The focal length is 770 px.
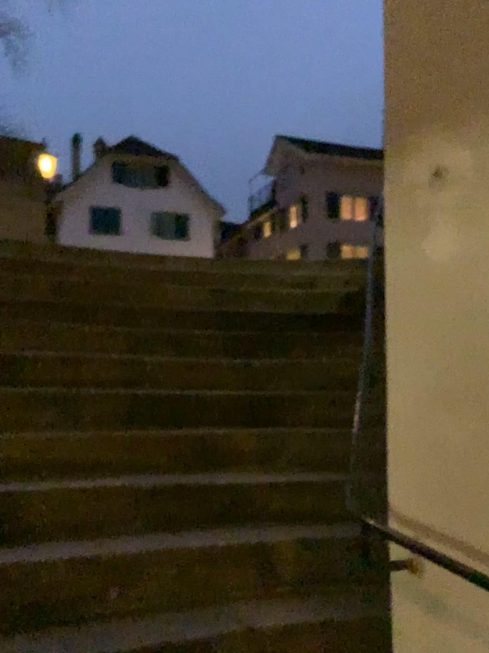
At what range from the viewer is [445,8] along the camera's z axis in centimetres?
162

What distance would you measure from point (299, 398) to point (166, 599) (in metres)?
1.59

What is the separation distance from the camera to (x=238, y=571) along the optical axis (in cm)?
249

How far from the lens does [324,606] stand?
7.58 feet

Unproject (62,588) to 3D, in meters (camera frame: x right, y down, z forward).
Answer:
(-0.53, 0.77, 2.22)

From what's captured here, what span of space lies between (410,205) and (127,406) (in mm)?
2083

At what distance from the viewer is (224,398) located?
368 cm

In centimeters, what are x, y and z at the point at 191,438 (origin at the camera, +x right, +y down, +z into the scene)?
(-23, 48, 328)

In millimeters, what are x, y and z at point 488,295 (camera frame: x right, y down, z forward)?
(470, -60, 1481)

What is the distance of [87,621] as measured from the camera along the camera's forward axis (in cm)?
218

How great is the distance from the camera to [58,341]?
398 cm

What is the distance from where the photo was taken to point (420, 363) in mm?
1632

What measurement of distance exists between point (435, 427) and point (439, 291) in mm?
282

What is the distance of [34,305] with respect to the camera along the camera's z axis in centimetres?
433

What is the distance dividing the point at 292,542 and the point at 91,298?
242cm

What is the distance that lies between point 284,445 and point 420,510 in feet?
5.63

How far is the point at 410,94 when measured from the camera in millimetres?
1705
